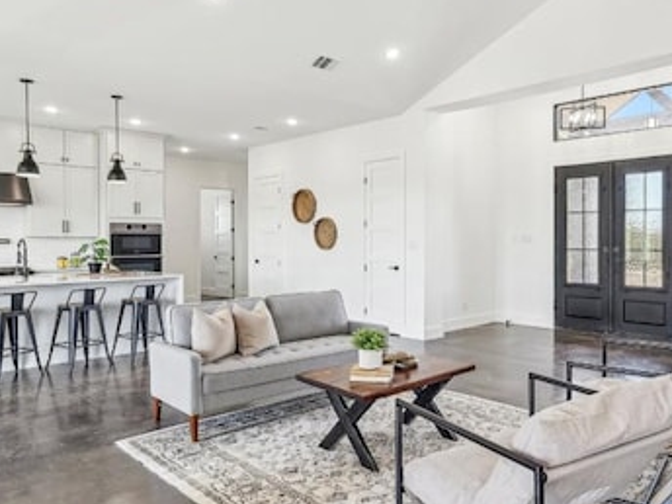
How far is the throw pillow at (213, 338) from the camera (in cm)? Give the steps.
Edges: (213, 310), (213, 362)
True span: about 34.7 cm
Apparent span = 362 - 310 = 52 px
Focal length: about 580 px
Distance = focal length * true span / apparent span = 580 * 34.7 / 52 = 387.0 cm
